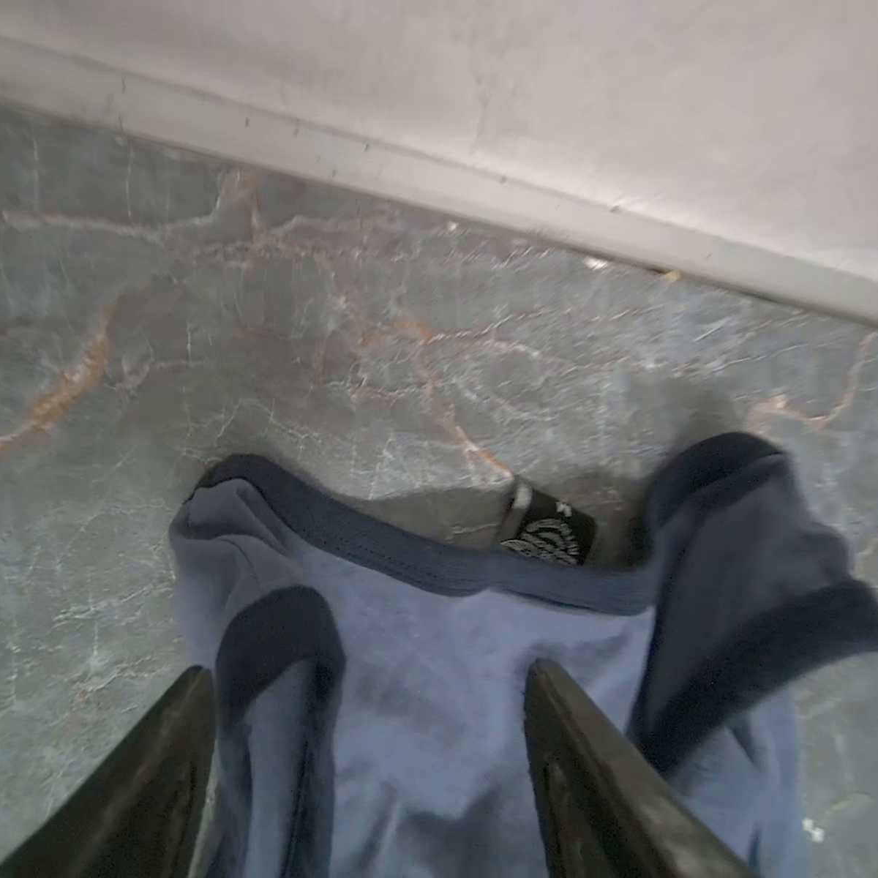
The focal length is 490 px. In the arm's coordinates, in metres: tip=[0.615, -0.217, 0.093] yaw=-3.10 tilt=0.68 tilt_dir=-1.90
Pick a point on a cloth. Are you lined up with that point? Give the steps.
Cloth: at (366, 635)
Going straight down, the gripper lands at: (306, 629)
Error right in the picture ≈ 0.019 m
Error up in the picture ≈ -0.003 m
Picture right, in the arm's axes = (cos(yaw), sin(yaw)) = (cos(-3.10), sin(-3.10)) = (-0.999, -0.042)
Picture up, in the arm's axes = (-sin(yaw), cos(yaw)) = (0.042, -0.999)
Move = error right · picture right + error up · picture up = 0.019 · (-0.999, -0.042) + (-0.003) · (0.042, -0.999) = (-0.019, 0.002) m
New position = tip + move = (0.615, -0.217) + (-0.019, 0.002) = (0.596, -0.215) m
Distance to move = √((-0.019)² + 0.002²) = 0.019 m
Lined up (within 0.02 m)? 0.019 < 0.02, so yes
